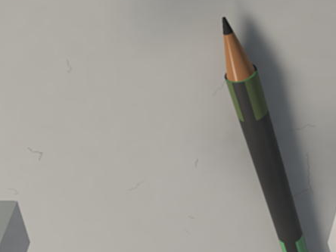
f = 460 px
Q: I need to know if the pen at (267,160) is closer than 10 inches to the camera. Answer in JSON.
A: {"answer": true}
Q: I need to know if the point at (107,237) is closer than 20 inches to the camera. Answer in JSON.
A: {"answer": true}
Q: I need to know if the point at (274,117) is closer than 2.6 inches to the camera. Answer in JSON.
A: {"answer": false}
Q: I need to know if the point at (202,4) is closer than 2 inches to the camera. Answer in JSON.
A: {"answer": false}
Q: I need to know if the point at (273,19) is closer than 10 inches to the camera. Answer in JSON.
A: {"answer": true}
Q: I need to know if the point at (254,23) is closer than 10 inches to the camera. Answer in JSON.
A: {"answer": true}
